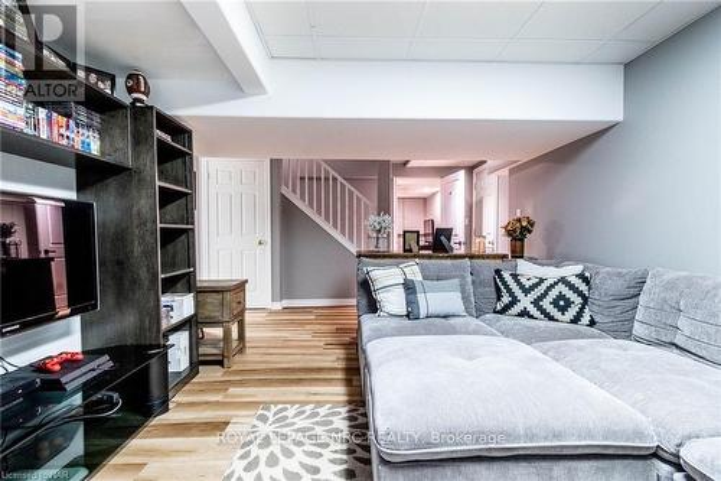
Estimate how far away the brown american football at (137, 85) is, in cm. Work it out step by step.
Endpoints: (132, 70), (143, 105)
Actual size ≈ 22.7 cm
Size in the image = √((143 − 132)² + (105 − 70)²) = 37 px
Focal length ≈ 360 px
Distance from the camera = focal length × actual size ÷ size in the image = 360 × 22.7 ÷ 37 = 220.9 cm
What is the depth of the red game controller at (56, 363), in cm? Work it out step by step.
Endpoints: (37, 369), (83, 353)
Actual size ≈ 22.7 cm
Size in the image = √((83 − 37)² + (369 − 353)²) = 49 px
Distance from the camera = focal length × actual size ÷ size in the image = 360 × 22.7 ÷ 49 = 166.8 cm
